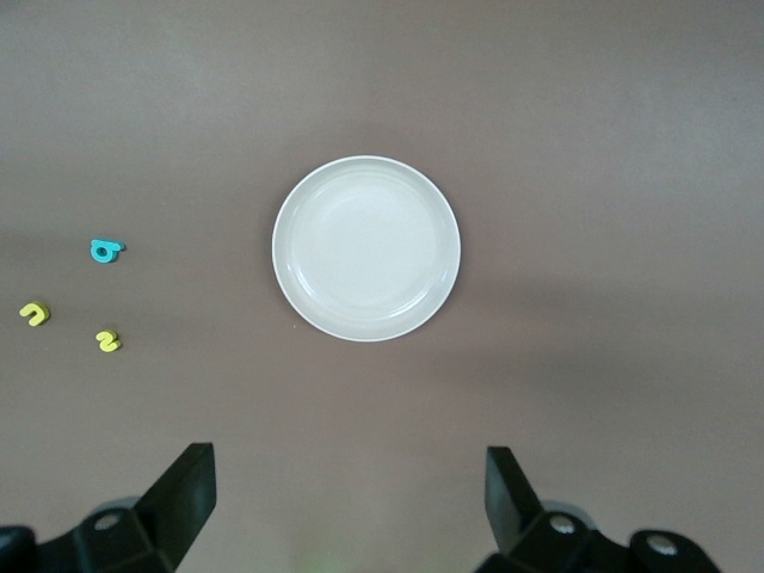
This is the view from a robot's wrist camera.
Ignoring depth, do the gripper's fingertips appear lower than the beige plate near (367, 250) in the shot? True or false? True.
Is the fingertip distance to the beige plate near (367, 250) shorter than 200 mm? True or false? False.
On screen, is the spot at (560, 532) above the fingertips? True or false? False.
